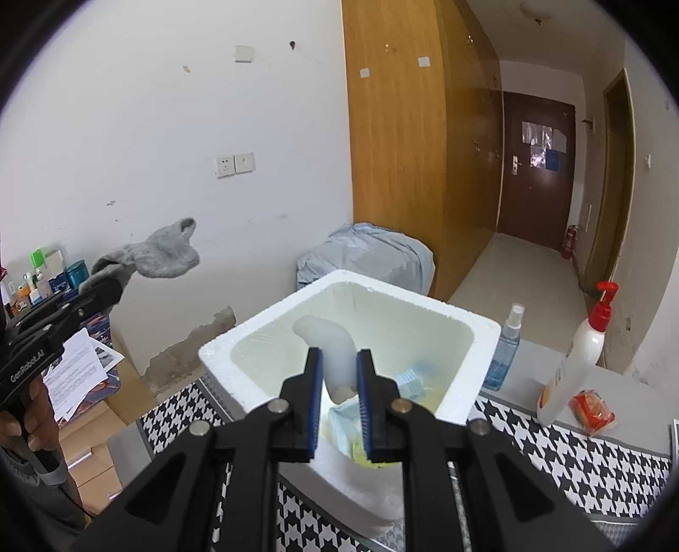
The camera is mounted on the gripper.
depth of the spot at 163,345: 90.0 cm
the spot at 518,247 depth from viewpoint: 266.2 cm
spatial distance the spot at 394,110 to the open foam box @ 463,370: 138.8 cm
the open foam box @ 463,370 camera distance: 15.0 cm
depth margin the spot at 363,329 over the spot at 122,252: 14.7 cm
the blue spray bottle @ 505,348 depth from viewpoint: 27.2 cm
